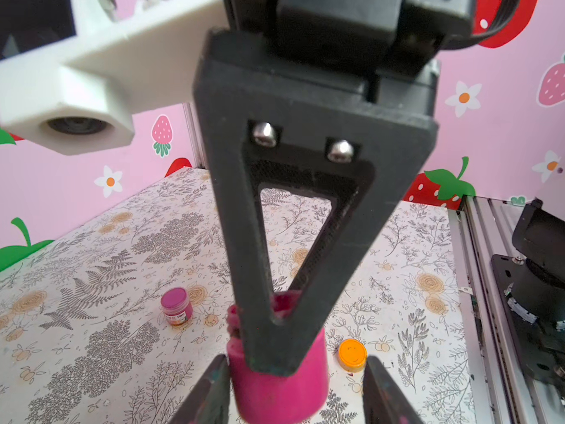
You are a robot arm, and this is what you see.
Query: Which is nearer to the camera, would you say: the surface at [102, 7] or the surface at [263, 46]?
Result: The surface at [263, 46].
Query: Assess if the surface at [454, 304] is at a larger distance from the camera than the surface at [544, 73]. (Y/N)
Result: N.
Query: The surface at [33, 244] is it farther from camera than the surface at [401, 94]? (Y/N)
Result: Y.
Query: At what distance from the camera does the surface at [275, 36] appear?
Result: About 64 millimetres.
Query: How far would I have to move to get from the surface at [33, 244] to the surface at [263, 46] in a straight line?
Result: About 639 millimetres.
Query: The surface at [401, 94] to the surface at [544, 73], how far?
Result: About 594 millimetres.
